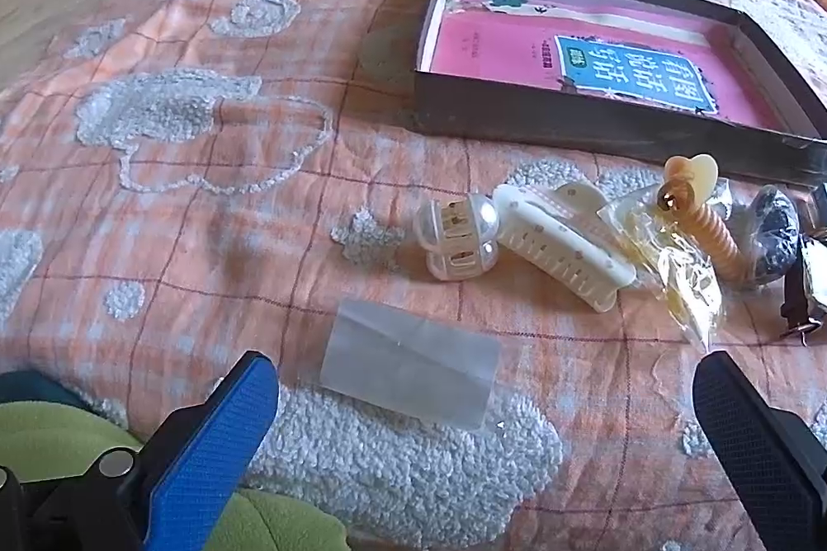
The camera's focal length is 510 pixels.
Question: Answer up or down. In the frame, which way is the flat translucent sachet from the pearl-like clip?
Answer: Down

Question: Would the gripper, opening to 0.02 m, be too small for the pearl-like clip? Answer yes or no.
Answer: Yes

